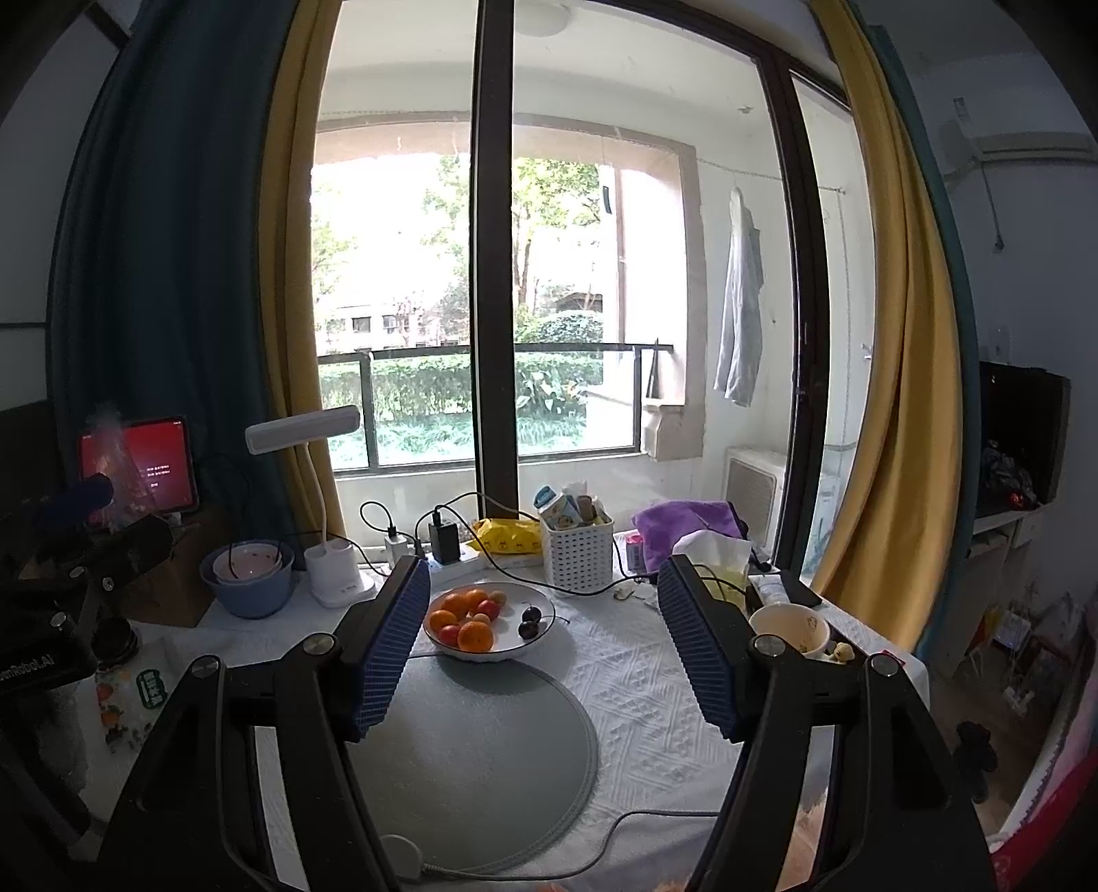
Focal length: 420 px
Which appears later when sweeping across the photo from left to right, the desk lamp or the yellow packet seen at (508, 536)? The yellow packet.
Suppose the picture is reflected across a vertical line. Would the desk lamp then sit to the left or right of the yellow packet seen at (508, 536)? Right.
